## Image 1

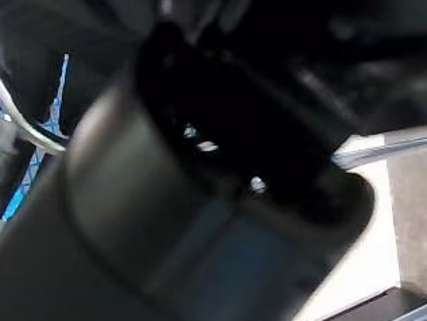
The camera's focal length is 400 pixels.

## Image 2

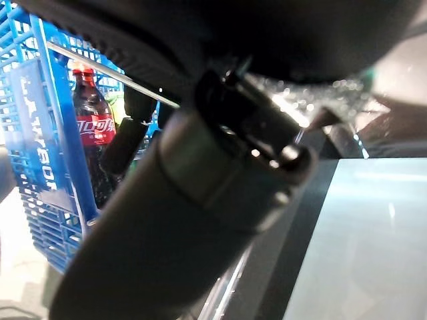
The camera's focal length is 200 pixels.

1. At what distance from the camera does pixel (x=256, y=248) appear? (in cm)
58.3
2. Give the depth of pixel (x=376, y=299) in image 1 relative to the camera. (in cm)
71.6
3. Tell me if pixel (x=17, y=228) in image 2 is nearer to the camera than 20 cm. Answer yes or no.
no
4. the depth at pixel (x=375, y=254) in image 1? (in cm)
71.3
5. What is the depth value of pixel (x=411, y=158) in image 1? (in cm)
64.7
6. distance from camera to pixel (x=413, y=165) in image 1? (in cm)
64.6
